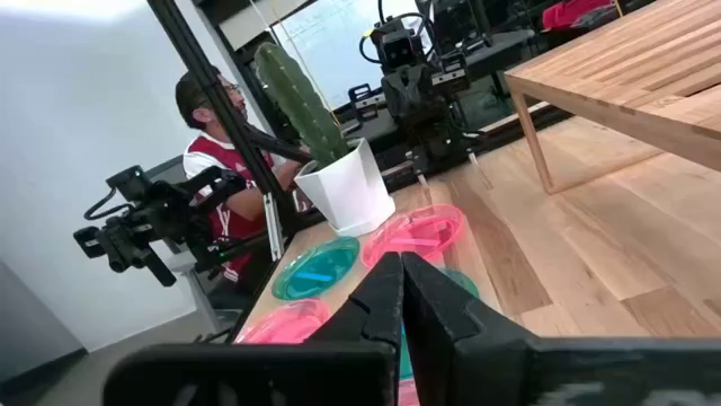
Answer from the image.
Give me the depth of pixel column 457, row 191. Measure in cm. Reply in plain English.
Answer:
It's roughly 63.1 centimeters from the lens.
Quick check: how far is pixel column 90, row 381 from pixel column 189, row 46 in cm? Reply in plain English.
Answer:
roughly 310.4 centimeters
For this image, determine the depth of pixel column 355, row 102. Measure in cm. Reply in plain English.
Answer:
I'd say 59.5 centimeters.
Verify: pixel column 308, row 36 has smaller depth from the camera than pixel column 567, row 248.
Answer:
No.
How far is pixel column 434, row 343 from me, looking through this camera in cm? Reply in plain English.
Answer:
I'd estimate 7.0 centimeters.
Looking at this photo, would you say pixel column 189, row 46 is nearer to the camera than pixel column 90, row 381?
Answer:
Yes.
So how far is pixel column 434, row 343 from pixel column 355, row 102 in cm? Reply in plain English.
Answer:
Around 56.0 centimeters.
